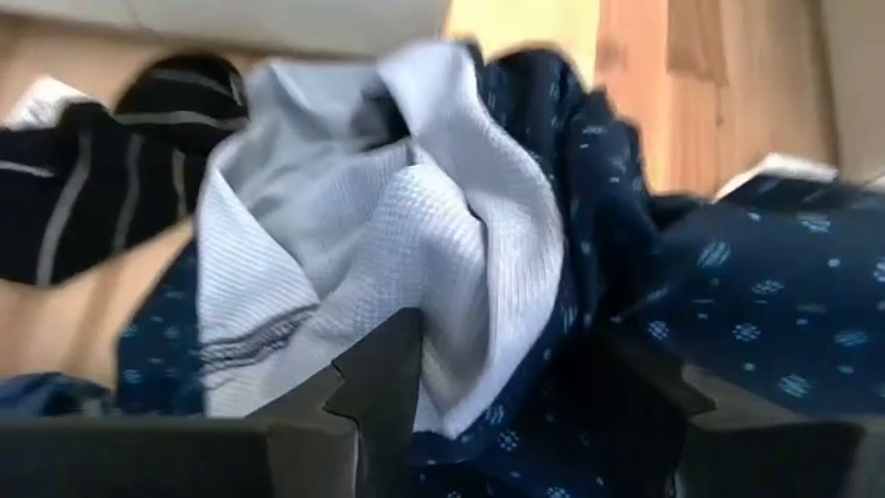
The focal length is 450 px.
(1) How far should you strafe to line up with the grey-blue shirt @ (401,242)?
A: 2.1 cm left
B: 2.1 cm right
Solution: A
(2) Estimate how far from the lens the grey-blue shirt @ (401,242) is.
A: 10.6 cm
B: 6.8 cm
C: 16.4 cm
D: 4.4 cm
Solution: A
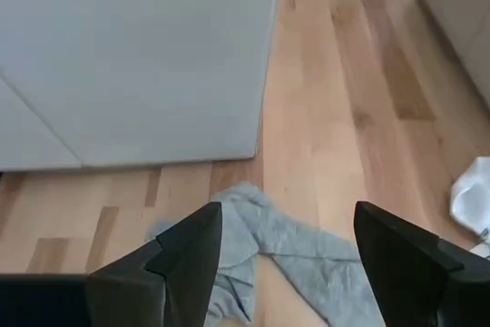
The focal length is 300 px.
(3) How far should you strafe to line up with the grey garment @ (300,264)?
A: 2.2 cm left
B: 2.2 cm right
Solution: B
(4) Estimate how far from the lens the grey garment @ (300,264) is.
A: 47.5 cm
B: 21.8 cm
Solution: B
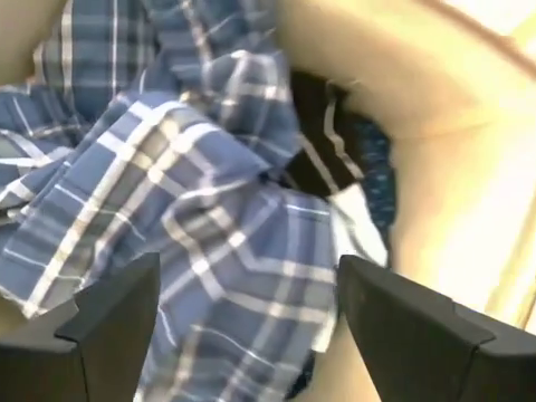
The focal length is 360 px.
(5) How far should you strafe to line up with the blue plaid garment @ (181,212)?
A: 2.5 cm left
B: 2.5 cm right
Solution: A
(6) Estimate how far from the lens the blue plaid garment @ (181,212) is.
A: 15.1 cm
B: 29.0 cm
Solution: A
